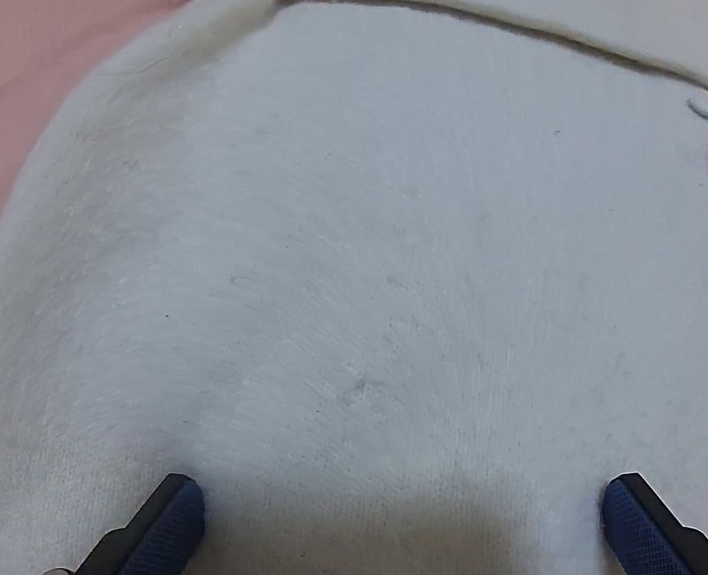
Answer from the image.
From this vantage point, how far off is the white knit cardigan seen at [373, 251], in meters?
Approximately 0.117 m.
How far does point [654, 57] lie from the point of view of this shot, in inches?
It's roughly 7.0 in from the lens.
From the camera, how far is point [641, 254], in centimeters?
About 12.1 cm from the camera.
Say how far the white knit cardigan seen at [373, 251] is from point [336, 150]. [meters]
They're about 0.037 m apart.
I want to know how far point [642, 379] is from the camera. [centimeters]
It's about 10.2 cm away.
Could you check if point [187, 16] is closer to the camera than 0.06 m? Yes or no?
no
